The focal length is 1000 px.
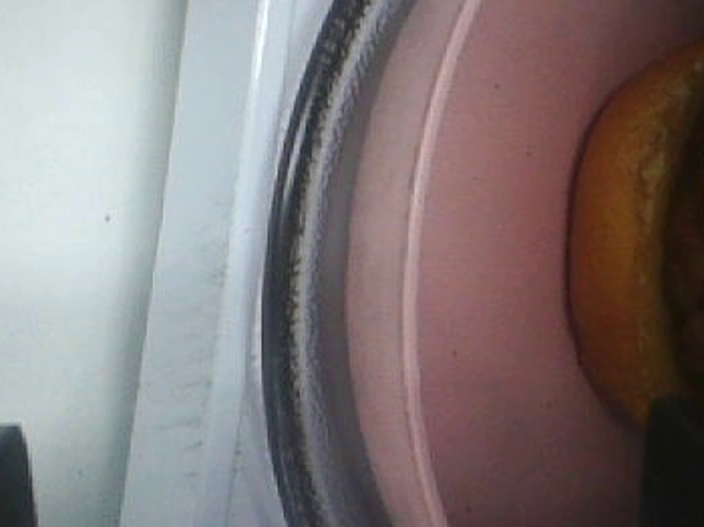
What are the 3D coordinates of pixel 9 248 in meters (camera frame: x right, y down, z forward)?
(-0.074, -0.003, 0.217)

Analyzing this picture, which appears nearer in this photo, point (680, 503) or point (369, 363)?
point (680, 503)

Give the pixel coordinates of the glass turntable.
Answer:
(310, 278)

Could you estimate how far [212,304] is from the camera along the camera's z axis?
7.47 inches

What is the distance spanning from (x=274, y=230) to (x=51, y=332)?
68 millimetres

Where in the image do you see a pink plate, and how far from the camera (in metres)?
[489,278], 0.225 metres

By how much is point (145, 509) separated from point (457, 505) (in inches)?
2.70

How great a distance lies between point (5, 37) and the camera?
8.19 inches

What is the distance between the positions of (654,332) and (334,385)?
7.4 centimetres

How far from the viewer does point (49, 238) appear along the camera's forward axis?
221 millimetres

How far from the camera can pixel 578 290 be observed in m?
0.233

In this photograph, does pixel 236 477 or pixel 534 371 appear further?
pixel 534 371

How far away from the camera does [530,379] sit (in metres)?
0.236

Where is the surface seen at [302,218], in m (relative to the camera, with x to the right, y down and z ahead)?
(-0.009, -0.009, 0.188)

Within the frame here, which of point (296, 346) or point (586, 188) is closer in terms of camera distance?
point (296, 346)

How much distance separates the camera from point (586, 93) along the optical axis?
233 mm

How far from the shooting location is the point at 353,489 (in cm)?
20.0

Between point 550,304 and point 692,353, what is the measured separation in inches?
1.31

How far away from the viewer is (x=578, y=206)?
231 millimetres
